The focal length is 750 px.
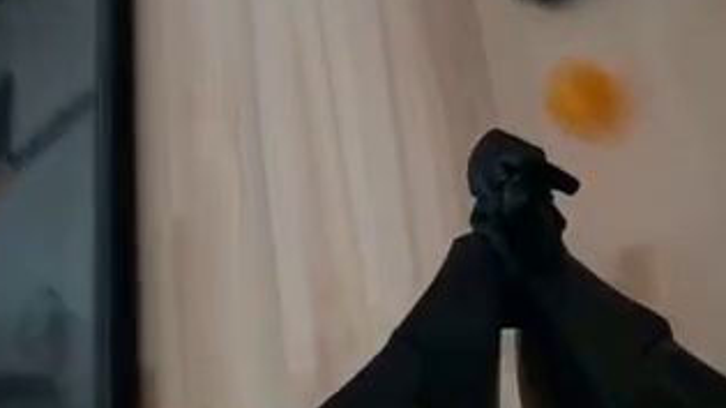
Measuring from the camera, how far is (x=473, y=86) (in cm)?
28.2

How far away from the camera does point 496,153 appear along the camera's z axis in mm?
119

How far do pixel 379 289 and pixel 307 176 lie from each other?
2.89 inches

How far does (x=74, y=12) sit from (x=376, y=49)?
9.583 feet

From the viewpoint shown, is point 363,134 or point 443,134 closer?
point 443,134

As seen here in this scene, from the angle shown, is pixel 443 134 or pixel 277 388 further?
pixel 277 388

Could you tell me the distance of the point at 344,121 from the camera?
0.338 m

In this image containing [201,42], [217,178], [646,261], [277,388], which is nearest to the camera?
[646,261]

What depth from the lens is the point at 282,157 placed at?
37.1cm

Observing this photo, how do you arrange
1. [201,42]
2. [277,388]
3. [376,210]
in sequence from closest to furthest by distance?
[376,210] → [277,388] → [201,42]

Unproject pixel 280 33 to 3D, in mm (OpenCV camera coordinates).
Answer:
(-42, -88, 388)

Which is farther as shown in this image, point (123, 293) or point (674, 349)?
point (123, 293)

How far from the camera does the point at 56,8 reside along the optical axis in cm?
310.3

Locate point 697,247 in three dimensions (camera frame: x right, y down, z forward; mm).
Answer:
(98, 13, 209)

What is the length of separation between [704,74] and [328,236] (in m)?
0.178

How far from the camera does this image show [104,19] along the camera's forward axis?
514mm

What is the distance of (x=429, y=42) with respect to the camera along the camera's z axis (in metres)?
0.303

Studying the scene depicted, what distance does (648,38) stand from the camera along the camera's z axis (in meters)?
0.228

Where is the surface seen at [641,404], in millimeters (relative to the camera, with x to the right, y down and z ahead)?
(23, 17, 61)

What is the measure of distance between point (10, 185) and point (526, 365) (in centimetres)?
337.2

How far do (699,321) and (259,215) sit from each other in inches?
8.95

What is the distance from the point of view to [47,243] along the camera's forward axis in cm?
278.6

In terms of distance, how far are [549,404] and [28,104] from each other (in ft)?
11.058
